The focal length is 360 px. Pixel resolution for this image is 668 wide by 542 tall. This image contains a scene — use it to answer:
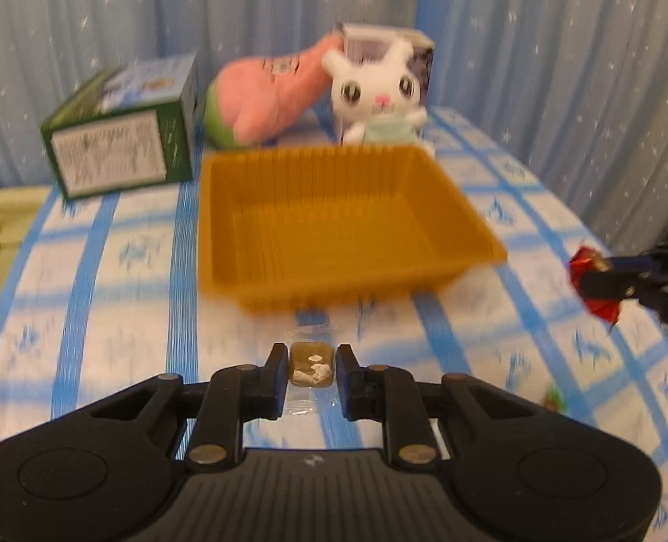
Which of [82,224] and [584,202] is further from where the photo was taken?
[584,202]

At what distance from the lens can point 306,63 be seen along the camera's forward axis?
461 millimetres

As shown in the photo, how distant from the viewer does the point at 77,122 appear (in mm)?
331

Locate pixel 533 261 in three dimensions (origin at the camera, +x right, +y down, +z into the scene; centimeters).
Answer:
(25.4, -1.1, 40.5)

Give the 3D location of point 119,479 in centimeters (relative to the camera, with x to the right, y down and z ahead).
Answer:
(-3.7, 3.7, 4.6)

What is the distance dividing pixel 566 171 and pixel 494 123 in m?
0.311

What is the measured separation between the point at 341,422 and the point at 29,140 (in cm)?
113.5

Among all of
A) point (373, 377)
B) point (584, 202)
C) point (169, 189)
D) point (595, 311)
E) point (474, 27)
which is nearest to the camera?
point (373, 377)

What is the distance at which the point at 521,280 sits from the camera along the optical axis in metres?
0.383

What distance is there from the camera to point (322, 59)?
441 mm

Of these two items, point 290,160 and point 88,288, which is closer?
point 88,288

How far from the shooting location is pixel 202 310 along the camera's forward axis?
1.047 ft

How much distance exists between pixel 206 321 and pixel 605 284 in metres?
0.323

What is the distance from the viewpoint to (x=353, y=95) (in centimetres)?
42.4

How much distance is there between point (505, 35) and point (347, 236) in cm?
60.0

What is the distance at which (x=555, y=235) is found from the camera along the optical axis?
17.54 inches

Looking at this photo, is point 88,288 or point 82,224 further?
point 82,224

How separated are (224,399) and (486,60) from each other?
83.2 cm

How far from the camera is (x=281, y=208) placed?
1.385 feet

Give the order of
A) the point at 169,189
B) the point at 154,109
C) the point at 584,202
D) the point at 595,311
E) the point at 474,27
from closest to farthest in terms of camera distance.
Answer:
1. the point at 595,311
2. the point at 154,109
3. the point at 169,189
4. the point at 474,27
5. the point at 584,202

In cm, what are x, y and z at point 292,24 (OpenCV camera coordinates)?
(-7.9, -51.6, 61.5)

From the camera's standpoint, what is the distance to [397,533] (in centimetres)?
4.2

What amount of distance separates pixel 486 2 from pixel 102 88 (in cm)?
74.1
